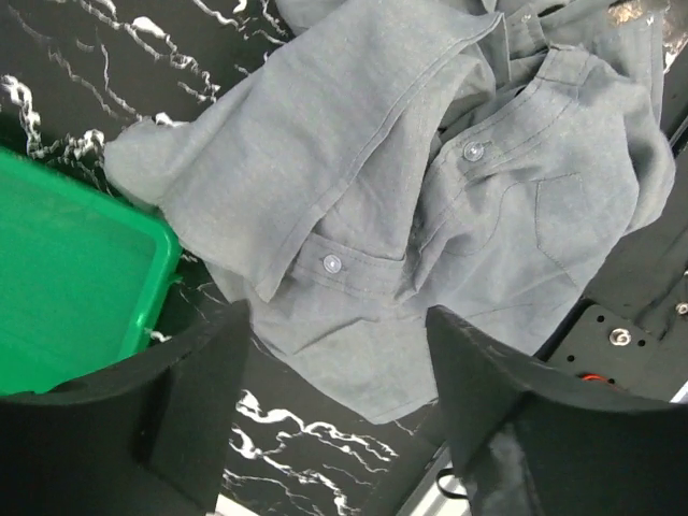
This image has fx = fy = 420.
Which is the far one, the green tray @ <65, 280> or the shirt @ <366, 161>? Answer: The green tray is further away.
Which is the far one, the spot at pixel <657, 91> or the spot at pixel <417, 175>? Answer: The spot at pixel <657, 91> is further away.
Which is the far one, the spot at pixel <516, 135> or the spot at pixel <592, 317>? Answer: The spot at pixel <592, 317> is further away.
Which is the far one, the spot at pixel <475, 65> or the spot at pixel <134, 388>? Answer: The spot at pixel <475, 65> is further away.
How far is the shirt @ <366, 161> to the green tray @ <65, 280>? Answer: Straight line: 302 millimeters.
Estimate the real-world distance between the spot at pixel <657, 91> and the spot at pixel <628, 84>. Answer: Roughly 54 millimeters in a straight line.
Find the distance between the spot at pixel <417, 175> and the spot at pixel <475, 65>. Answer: It's about 71 millimeters.
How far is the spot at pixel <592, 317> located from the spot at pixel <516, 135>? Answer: ~194 millimeters
